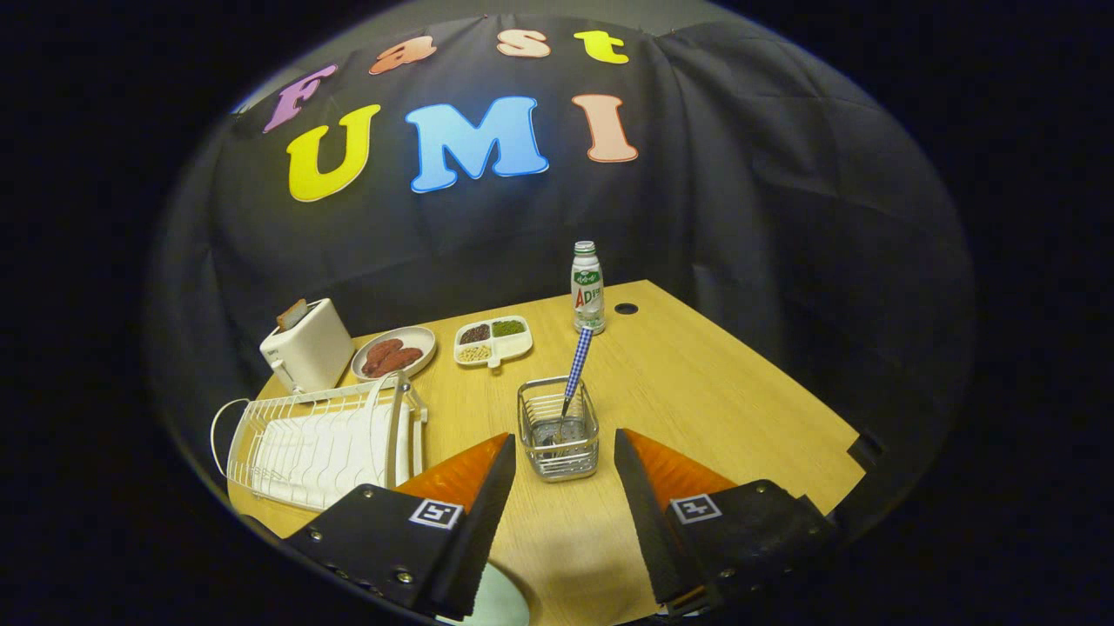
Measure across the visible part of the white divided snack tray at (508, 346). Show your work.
True size ≈ 15.5 cm
Edges: (453, 351), (531, 335)
Size in pixels = √((531 - 453)² + (351 - 335)²) = 80 px
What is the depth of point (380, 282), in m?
0.599
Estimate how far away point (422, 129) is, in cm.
47.0
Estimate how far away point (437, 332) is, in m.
0.623
